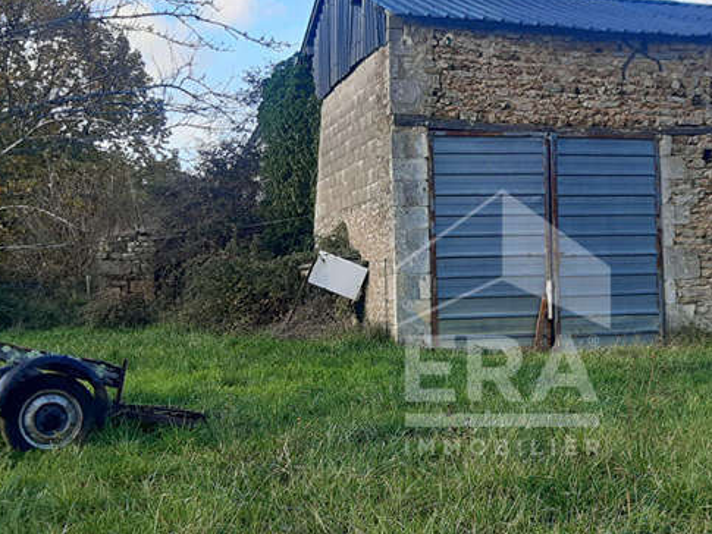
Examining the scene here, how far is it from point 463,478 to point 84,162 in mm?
11743

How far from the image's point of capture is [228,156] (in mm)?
15478

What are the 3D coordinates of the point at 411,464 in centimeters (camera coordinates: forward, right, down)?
(415, 31, 104)

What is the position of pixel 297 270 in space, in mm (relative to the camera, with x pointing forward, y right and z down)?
(12158, -792, 72)

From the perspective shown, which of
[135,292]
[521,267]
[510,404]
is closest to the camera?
[510,404]

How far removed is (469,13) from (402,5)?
83 centimetres

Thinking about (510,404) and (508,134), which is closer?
(510,404)

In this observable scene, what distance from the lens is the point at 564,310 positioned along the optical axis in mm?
9847

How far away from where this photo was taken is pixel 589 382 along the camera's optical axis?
651 centimetres

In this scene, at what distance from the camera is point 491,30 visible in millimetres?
10006

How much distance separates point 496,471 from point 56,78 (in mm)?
5785

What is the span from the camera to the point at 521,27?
992 centimetres

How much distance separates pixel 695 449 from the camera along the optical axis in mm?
4019

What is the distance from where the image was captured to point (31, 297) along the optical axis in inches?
556

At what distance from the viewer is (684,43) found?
1029cm

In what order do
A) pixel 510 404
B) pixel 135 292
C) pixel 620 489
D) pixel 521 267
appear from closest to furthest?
1. pixel 620 489
2. pixel 510 404
3. pixel 521 267
4. pixel 135 292

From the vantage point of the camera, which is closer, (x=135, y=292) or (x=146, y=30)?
(x=146, y=30)

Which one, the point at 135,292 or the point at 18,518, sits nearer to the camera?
the point at 18,518

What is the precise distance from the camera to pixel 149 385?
7215 millimetres

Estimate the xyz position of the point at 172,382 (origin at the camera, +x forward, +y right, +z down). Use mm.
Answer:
(7295, -1545, 1022)

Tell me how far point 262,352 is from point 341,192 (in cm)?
387

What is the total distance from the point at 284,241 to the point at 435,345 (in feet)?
17.2

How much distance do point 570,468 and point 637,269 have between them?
678cm
